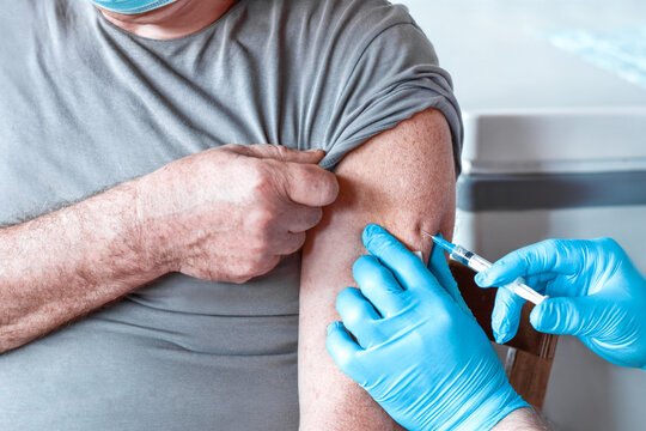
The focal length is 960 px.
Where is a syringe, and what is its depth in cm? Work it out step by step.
Position in the image: (486, 265)
Opposite edges: (422, 231), (542, 301)
Size in the image = √((542 - 422)² + (301 - 231)²) = 139 px
Real size ≈ 8.5 cm
Distance = focal length × real size / size in the image = 960 × 8.5 / 139 = 58.7 cm
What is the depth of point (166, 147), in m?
0.612
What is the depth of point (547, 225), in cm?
71.1
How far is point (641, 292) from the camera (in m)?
0.617
